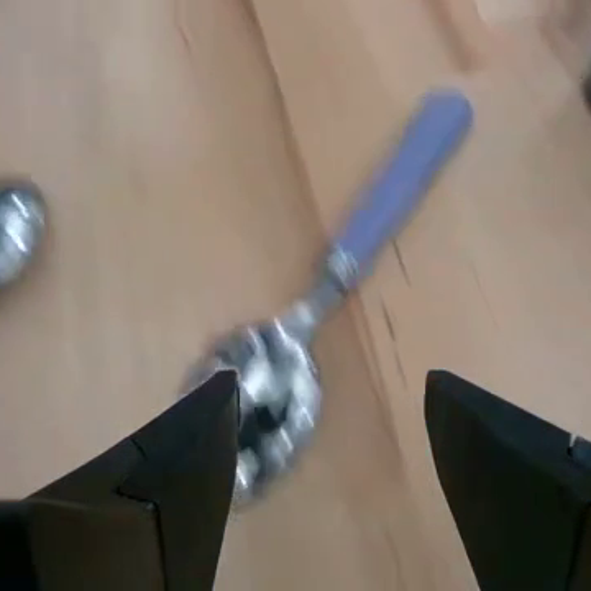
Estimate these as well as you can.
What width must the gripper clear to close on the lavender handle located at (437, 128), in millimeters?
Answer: 16 mm
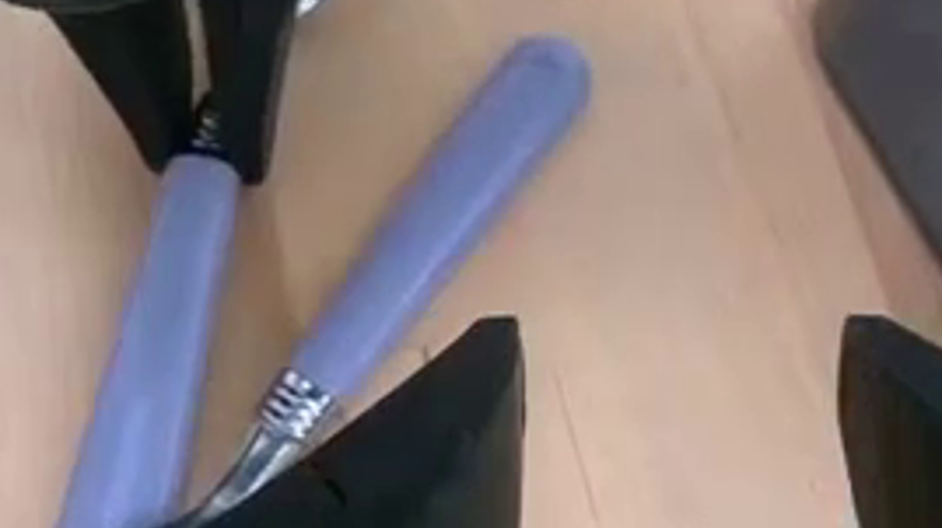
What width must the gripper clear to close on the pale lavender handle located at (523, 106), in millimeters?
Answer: 17 mm
